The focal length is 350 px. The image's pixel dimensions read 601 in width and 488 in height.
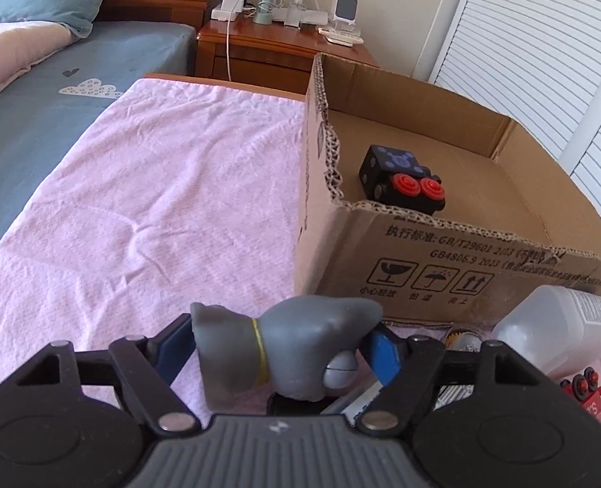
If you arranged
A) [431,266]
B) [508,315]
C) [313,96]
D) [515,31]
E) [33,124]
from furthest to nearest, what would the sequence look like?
1. [515,31]
2. [33,124]
3. [313,96]
4. [508,315]
5. [431,266]

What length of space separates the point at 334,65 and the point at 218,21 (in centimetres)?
71.1

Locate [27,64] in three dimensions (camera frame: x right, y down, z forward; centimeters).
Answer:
(-54.8, -36.7, 46.2)

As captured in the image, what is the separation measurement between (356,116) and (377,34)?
0.99 m

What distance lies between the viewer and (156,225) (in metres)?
0.20

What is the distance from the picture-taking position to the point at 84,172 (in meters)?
0.22

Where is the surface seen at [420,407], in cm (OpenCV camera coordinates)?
(2.6, 3.5, 6.6)

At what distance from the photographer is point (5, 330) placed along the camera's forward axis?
126 mm

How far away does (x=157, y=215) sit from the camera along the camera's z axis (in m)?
0.20

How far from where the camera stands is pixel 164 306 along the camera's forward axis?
166 mm

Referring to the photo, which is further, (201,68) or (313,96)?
(201,68)

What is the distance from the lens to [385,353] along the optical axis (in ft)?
0.37

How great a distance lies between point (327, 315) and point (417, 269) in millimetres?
59

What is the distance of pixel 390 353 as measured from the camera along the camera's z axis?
10.8 cm

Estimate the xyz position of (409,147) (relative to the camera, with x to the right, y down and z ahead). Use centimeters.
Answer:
(11.3, -9.7, 33.1)

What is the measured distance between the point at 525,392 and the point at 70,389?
101 millimetres

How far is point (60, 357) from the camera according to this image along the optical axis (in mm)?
71

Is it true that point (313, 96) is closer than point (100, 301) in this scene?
No

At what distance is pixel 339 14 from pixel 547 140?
0.66 metres

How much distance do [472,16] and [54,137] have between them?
122.7cm

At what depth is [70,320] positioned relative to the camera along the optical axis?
0.14 m

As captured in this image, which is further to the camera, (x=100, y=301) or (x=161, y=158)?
(x=161, y=158)

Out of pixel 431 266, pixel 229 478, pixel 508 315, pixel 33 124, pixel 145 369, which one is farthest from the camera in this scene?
pixel 33 124
